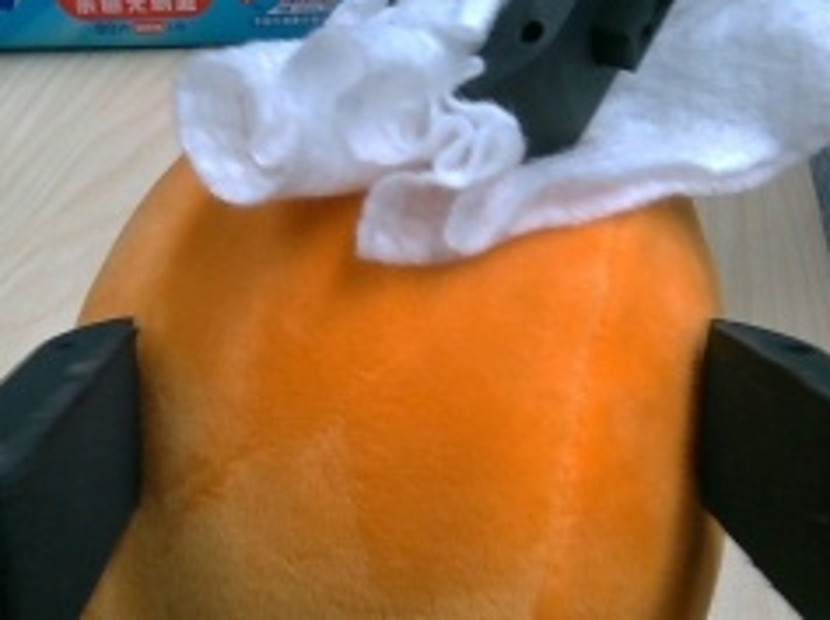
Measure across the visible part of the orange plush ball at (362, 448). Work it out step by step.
Real size: about 6.3 cm
Endpoints: (147, 446), (690, 452)
Size in pixels = sqrt((690 - 147)^2 + (452 - 446)^2) = 543 px
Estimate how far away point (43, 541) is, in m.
0.067
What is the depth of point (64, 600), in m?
0.071
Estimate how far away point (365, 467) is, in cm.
7.7
